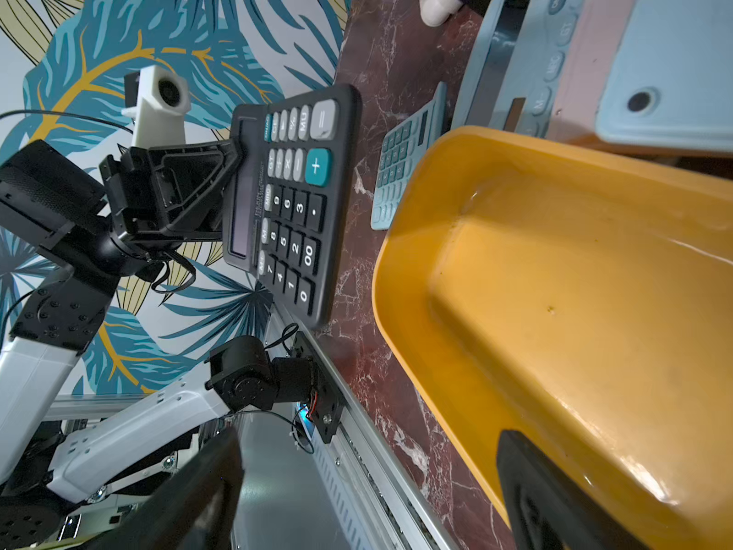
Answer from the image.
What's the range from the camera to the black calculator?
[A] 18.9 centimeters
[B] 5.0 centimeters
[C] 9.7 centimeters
A

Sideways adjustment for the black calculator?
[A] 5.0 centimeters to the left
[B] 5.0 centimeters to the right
A

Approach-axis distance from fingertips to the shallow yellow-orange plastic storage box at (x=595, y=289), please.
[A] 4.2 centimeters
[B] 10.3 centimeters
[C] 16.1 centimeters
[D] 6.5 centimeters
B

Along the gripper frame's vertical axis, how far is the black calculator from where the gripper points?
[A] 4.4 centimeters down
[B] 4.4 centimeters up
B

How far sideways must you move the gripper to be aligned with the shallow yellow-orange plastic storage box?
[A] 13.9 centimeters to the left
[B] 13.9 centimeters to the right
B

